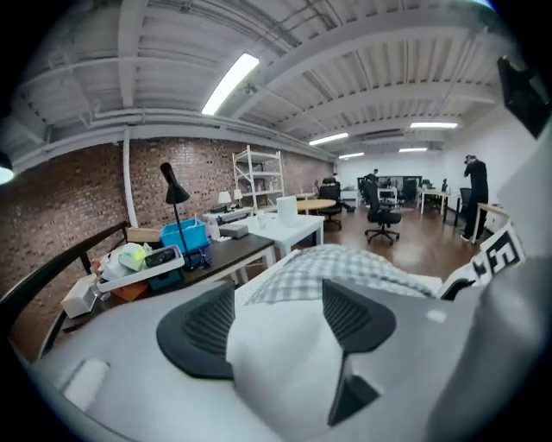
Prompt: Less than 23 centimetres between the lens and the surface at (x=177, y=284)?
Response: no

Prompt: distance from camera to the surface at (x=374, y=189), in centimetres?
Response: 213.9 centimetres

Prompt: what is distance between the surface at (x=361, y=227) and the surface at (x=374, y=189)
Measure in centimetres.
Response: 100.5 centimetres

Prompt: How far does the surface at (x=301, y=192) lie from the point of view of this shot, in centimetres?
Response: 467.0 centimetres

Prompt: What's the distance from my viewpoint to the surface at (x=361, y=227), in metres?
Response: 2.777 metres

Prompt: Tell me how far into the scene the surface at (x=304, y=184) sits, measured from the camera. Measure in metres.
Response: 4.774 metres

